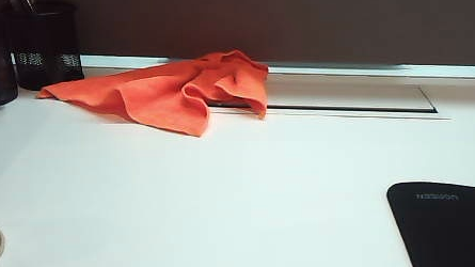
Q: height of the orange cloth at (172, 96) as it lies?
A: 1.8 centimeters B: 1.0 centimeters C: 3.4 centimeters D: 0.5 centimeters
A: C
